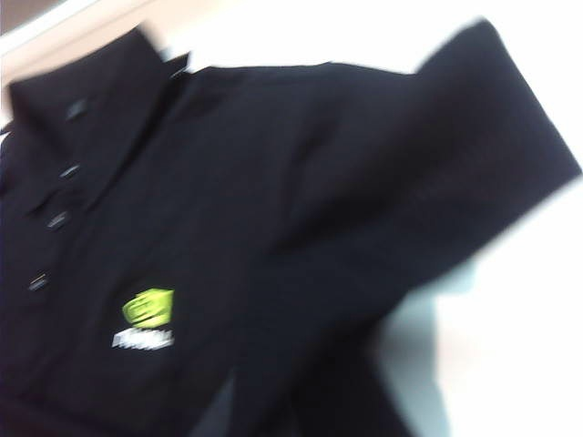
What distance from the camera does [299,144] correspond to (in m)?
0.211

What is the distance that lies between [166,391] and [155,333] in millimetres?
30

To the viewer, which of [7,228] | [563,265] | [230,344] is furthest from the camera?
[7,228]

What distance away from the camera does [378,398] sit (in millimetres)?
156

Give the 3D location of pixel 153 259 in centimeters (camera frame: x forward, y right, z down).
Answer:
(23.6, -8.1, 2.4)

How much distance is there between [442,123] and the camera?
0.177m

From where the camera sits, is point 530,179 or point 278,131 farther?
point 278,131

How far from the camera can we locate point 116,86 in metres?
0.316

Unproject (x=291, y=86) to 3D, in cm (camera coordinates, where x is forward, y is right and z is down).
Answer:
(23.4, -0.3, -7.3)

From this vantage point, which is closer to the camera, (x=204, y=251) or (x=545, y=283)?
(x=545, y=283)

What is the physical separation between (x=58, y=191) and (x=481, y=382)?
308mm

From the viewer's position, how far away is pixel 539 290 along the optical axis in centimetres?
14.5

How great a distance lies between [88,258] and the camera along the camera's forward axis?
26.9 centimetres

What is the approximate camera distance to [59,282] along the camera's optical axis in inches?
10.90

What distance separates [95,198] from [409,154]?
0.218m

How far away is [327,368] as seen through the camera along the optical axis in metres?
0.163

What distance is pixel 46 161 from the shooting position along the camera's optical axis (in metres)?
0.338

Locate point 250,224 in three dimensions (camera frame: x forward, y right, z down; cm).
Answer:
(20.9, -2.3, 0.4)

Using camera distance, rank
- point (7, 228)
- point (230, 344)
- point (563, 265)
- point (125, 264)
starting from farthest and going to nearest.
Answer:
point (7, 228) > point (125, 264) > point (230, 344) > point (563, 265)

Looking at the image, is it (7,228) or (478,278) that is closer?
(478,278)

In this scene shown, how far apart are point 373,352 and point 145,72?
0.841 feet

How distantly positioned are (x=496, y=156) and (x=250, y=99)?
0.470ft

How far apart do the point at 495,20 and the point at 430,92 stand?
4.6 centimetres
